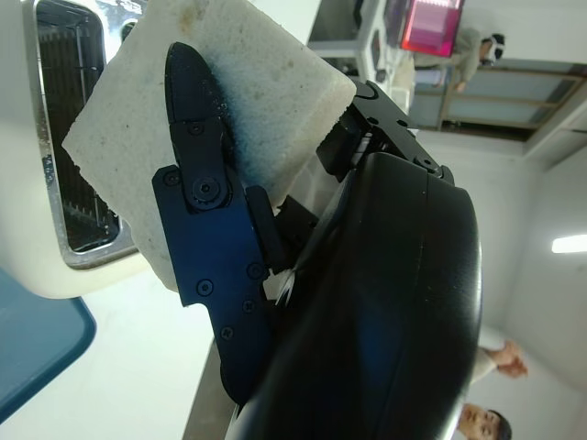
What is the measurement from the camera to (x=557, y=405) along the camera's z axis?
89.68 inches

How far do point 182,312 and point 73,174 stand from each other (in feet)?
1.343

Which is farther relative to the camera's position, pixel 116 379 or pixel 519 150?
pixel 519 150

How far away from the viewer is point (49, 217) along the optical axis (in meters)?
0.139

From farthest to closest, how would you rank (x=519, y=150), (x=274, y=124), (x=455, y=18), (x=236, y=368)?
1. (x=519, y=150)
2. (x=455, y=18)
3. (x=274, y=124)
4. (x=236, y=368)

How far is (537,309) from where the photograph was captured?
3002mm

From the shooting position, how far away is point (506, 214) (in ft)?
12.492

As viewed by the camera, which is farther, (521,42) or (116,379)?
(521,42)

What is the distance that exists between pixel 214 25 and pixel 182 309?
1.652 feet

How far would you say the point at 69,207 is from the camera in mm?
154

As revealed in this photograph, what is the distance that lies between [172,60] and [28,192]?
10.6 centimetres

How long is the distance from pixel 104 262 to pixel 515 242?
4.749m

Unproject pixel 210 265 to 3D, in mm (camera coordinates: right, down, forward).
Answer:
(-19, 13, 71)

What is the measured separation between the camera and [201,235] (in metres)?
0.072

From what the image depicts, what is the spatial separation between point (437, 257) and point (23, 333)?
0.395 metres

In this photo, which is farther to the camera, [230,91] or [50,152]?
[50,152]

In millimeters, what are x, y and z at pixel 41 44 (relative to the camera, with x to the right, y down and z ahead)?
(-118, -83, 130)

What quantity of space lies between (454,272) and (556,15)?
3.382 m

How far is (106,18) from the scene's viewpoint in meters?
0.150

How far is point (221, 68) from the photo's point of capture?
0.092 m

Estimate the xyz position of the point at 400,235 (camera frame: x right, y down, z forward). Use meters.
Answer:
(0.026, 0.004, 0.062)

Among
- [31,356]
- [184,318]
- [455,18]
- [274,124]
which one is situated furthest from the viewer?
[455,18]

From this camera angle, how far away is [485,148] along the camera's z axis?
13.792 feet
